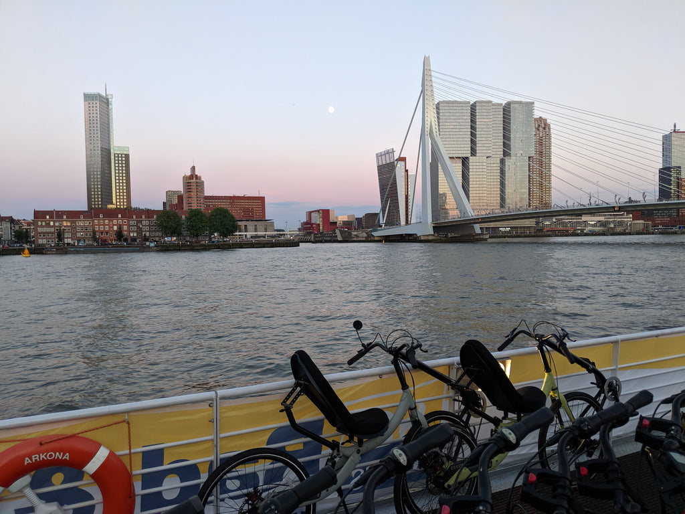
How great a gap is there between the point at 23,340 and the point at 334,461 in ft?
43.1

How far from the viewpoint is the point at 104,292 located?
2180 cm

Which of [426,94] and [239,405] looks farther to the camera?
[426,94]

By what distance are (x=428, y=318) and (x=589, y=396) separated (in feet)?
34.4

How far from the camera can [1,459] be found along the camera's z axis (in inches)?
65.0

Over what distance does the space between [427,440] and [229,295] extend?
63.1 ft

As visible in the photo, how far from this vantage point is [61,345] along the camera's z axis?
37.3 ft

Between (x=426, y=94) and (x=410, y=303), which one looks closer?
(x=410, y=303)

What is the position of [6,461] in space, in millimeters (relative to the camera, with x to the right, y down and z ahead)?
(-1220, 742, 1648)

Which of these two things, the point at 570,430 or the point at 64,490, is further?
the point at 64,490

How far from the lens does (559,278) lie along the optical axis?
22250mm

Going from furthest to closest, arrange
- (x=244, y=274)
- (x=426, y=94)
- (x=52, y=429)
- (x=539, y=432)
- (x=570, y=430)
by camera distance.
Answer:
(x=426, y=94) > (x=244, y=274) > (x=539, y=432) > (x=52, y=429) > (x=570, y=430)

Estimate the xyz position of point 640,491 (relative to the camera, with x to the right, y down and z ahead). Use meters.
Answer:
(1.54, 1.21, 2.35)

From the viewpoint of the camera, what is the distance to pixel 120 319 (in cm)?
1453

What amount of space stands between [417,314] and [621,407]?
1234 cm

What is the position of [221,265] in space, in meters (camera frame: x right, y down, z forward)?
(-10.61, 0.73, 39.91)

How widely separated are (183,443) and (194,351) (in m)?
8.71

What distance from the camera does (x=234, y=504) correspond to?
6.66ft

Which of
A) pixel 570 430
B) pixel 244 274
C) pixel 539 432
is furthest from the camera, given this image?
pixel 244 274

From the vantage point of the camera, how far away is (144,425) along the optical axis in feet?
6.63

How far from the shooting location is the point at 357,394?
8.11 ft

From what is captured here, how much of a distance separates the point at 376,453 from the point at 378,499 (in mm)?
220

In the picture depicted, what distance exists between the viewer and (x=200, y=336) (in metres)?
11.8
